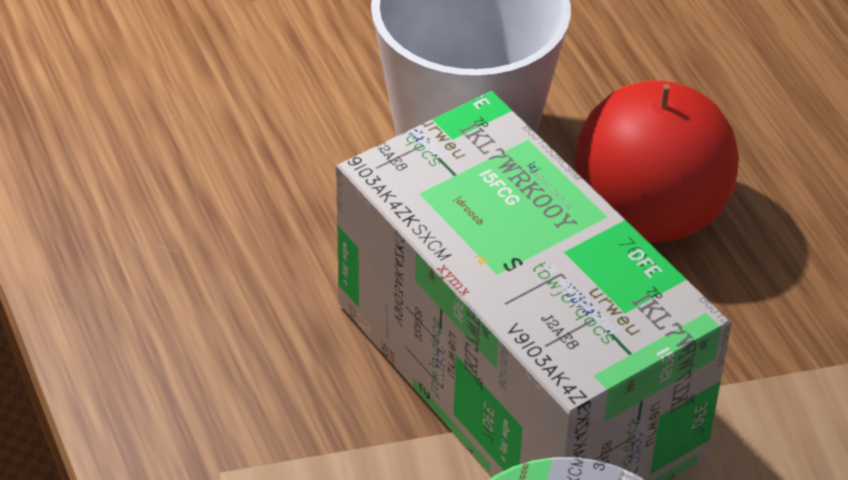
what is the distance from camera to the cup at (468, 47) minus the distance to the spot at (431, 276) Answer: 5.3 in.
How far does the spot at (365, 211) lie from the point of view of this shot? Answer: 29.6 in.
Order the spot at (553, 111) and the box at (524, 300) by distance to the camera: which is closest? Answer: The box at (524, 300).
